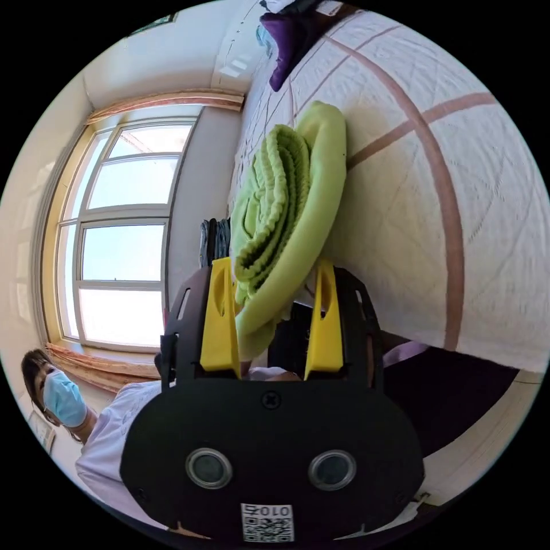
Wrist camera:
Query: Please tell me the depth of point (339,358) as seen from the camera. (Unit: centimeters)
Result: 6.2 cm
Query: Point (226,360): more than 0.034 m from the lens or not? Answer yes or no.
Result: yes
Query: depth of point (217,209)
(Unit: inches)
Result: 50.5 in
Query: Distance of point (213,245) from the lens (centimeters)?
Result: 90.2 cm
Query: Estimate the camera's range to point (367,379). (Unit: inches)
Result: 2.1 in
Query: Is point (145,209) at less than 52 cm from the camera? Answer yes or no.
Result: no
